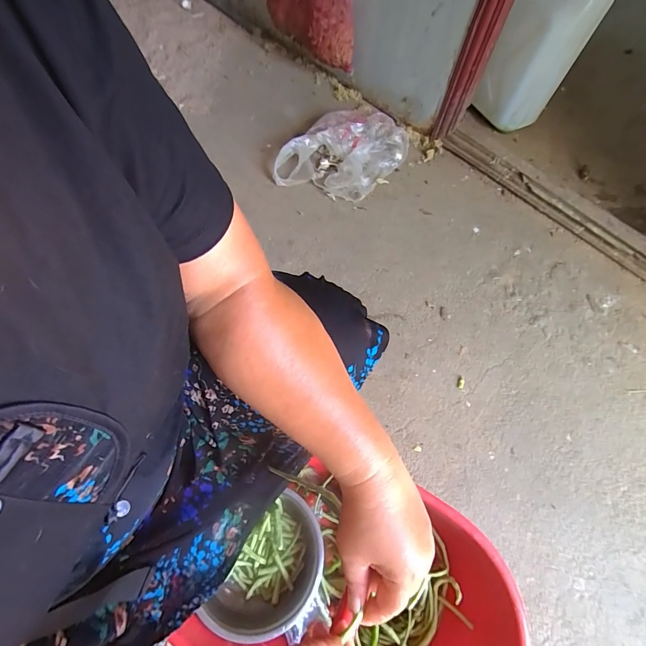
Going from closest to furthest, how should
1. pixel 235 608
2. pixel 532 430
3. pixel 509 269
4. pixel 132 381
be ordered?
pixel 132 381 < pixel 235 608 < pixel 532 430 < pixel 509 269

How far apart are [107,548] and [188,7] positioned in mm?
1762

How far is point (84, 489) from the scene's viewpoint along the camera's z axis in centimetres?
20.8

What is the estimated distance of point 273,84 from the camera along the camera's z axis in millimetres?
1219

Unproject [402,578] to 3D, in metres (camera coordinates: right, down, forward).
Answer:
(0.059, 0.189, 0.262)

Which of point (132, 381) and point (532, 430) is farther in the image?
point (532, 430)

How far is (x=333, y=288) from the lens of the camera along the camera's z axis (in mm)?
386

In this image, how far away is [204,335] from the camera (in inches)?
10.97

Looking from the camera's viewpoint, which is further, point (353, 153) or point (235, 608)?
point (353, 153)

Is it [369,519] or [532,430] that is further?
[532,430]

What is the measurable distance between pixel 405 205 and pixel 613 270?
57.0 centimetres

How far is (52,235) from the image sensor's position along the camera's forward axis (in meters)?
0.16

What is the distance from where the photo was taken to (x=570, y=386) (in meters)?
0.81

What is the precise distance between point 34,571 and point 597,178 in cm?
144.0

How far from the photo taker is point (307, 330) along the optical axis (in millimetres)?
288

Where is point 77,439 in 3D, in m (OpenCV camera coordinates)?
(-0.133, 0.063, 0.192)

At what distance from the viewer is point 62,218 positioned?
160 millimetres

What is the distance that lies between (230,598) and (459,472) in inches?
18.75

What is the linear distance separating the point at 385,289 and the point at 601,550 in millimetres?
680

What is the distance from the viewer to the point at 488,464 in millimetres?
737

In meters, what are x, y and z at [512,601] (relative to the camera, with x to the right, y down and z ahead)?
(0.259, 0.381, 0.484)

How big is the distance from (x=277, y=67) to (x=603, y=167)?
1.09 metres

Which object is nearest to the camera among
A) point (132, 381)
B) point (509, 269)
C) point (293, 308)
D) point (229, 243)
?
point (132, 381)
